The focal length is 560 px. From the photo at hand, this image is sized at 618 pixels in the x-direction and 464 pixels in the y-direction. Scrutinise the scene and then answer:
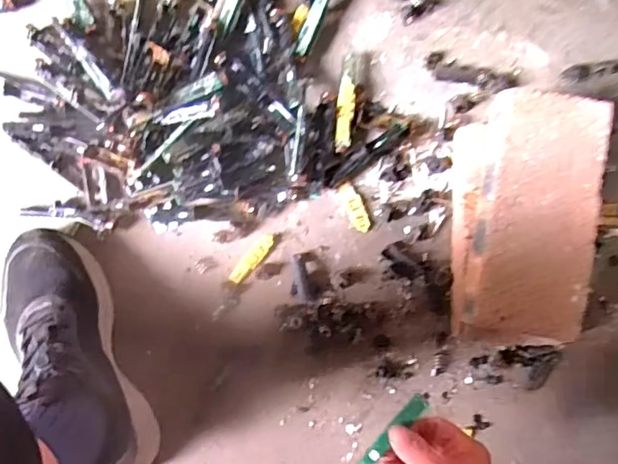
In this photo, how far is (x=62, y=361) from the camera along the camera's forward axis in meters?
0.475

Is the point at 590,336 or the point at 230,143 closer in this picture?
the point at 230,143

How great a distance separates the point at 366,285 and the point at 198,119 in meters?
0.243

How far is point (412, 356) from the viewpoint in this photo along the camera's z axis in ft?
1.950

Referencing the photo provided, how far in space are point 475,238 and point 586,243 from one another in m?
0.098

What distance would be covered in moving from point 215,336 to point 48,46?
0.337 metres

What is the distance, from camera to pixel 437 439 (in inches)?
18.77

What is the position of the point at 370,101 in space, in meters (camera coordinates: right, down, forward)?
(0.066, -0.140, 0.594)

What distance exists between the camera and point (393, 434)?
476 millimetres

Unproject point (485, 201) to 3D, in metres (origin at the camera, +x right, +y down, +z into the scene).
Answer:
(0.167, -0.029, 0.523)

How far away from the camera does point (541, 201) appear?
50.7 cm

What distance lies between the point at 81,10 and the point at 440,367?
0.521 meters

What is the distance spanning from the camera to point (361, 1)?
0.588m

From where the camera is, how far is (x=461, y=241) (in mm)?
563

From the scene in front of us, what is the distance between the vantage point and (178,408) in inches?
22.82

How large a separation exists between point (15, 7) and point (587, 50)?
594 millimetres

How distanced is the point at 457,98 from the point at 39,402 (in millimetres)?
489

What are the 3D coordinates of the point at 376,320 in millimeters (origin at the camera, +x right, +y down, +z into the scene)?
(72, 94, 591)

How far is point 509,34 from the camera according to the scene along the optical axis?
23.30 inches
